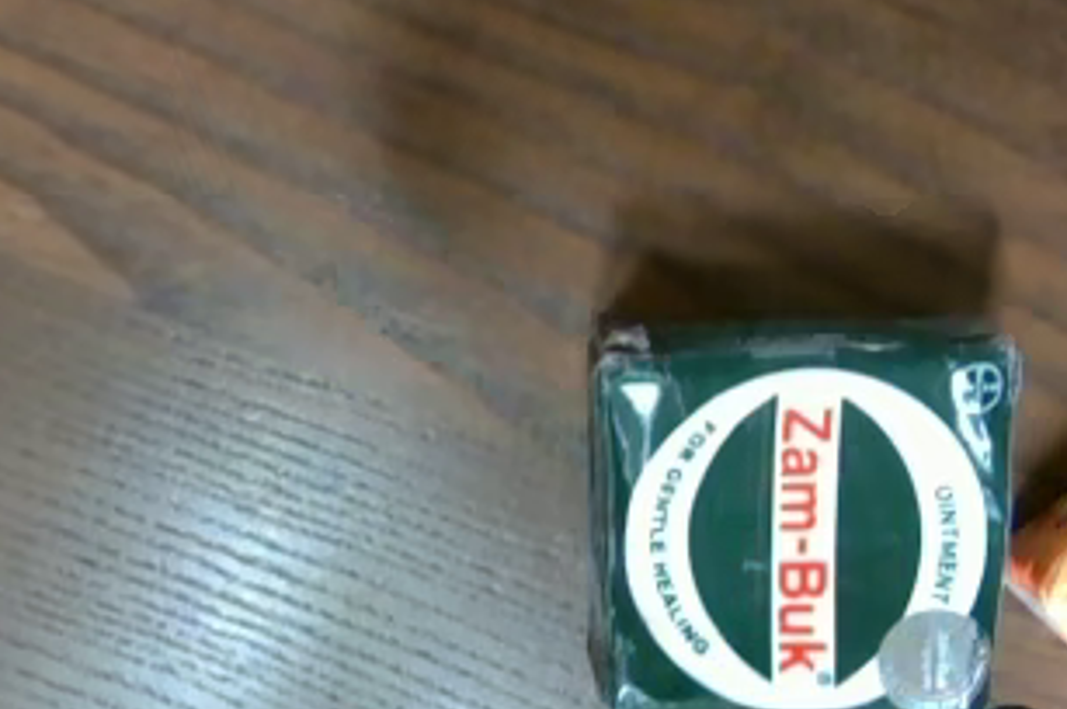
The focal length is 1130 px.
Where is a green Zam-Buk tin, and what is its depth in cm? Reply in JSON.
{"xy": [797, 446], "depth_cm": 17.2}
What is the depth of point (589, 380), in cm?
18.7
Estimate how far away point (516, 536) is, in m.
0.207
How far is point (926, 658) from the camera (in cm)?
17.5
